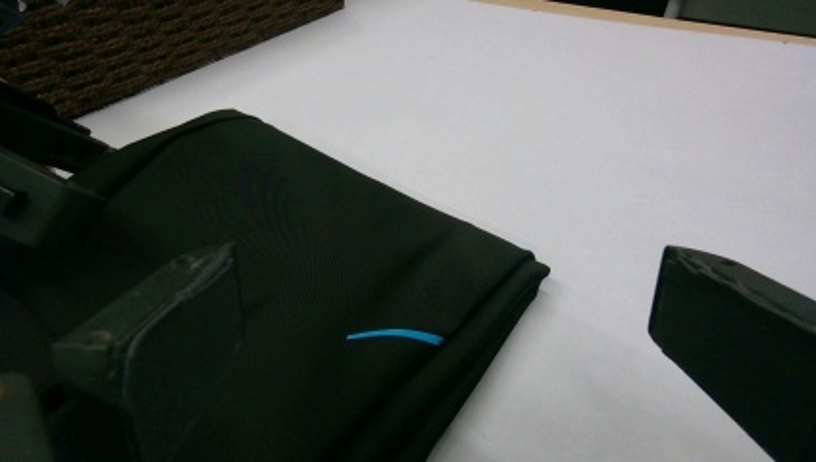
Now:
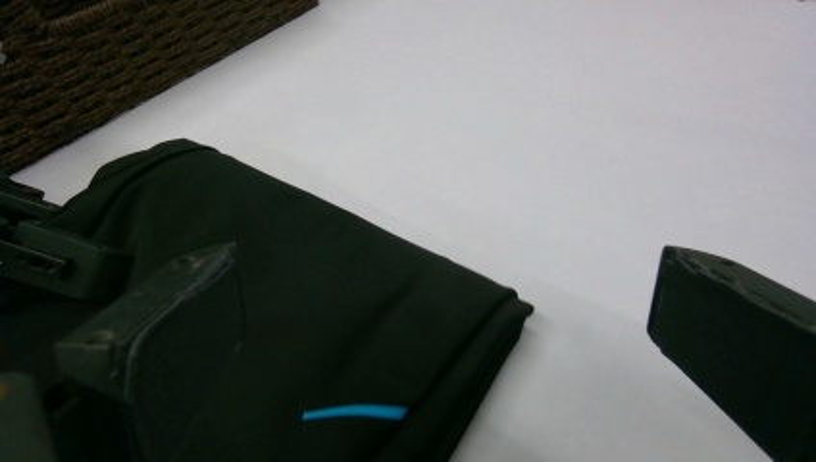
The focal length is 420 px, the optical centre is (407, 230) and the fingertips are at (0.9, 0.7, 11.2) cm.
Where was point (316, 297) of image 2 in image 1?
[352, 247]
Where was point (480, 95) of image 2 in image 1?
[498, 96]
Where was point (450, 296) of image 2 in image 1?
[477, 252]
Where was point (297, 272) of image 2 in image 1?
[333, 227]
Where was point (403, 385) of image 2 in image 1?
[439, 319]
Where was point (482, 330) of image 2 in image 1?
[505, 281]
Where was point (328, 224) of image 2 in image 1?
[361, 191]
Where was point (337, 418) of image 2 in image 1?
[380, 338]
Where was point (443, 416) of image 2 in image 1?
[473, 348]
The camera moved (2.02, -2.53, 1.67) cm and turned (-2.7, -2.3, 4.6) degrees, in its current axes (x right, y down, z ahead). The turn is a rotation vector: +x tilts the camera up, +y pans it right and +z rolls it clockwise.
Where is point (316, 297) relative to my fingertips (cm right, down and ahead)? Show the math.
Same point in image 1: (352, 247)
Lens distortion: small
With the camera's turn undone = (352, 247) rotated by (2.7, 2.3, -4.6) degrees = (370, 231)
Parallax in y = 231 - 297 = -66 px
Pixels from centre = 231 - 230 = 1 px
Depth = (focal length * move down - pixels from centre * move ahead) / parallax = (420 * (-2.53) - 1 * 1.67) / (-66) = (-1062.6 - 1.67) / (-66) = -1064.27 / (-66) = 16.1 cm
Right of the camera = (x - centre x) * depth / focal length = (316 - 407) * 16.1 / 420 = -3.5 cm
Down from the camera = (y - centre y) * depth / focal length = (297 - 230) * 16.1 / 420 = 2.6 cm
Offset = (right, down, depth) - fingertips = (-3.5, 2.6, 16.1) - (0.9, 0.7, 11.2) = (-4.4, 1.9, 4.9) cm
Between the fingers? no
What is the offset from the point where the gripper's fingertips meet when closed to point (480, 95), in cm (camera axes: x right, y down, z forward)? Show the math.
Same point in image 1: (498, 96)
Lens distortion: small
With the camera's turn undone = (498, 96) rotated by (2.7, 2.3, -4.6) degrees = (505, 65)
Parallax in y = 65 - 95 = -30 px
Pixels from centre = 65 - 230 = -165 px
Depth = (focal length * move down - pixels from centre * move ahead) / parallax = (420 * (-2.53) - (-165) * 1.67) / (-30) = (-1062.6 - (-275.55)) / (-30) = -787.05 / (-30) = 26.2 cm
Right of the camera = (x - centre x) * depth / focal length = (480 - 407) * 26.2 / 420 = 4.6 cm
Down from the camera = (y - centre y) * depth / focal length = (95 - 230) * 26.2 / 420 = -8.4 cm
Offset = (right, down, depth) - fingertips = (4.6, -8.4, 26.2) - (0.9, 0.7, 11.2) = (3.7, -9.1, 15.0) cm
Between the fingers? no
